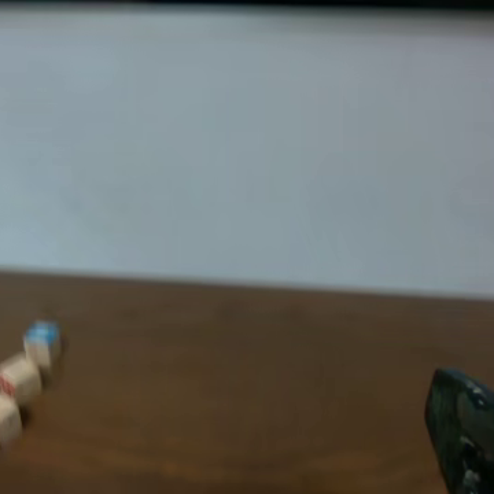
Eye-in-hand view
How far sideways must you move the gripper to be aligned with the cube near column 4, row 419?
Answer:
Left by 0.172 m
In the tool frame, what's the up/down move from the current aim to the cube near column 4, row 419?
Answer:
Down by 0.231 m
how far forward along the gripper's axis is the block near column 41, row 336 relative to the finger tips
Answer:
0.332 m
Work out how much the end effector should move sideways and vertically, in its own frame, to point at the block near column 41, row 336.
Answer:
Left by 0.175 m and down by 0.225 m
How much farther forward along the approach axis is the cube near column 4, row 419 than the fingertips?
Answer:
0.219 m
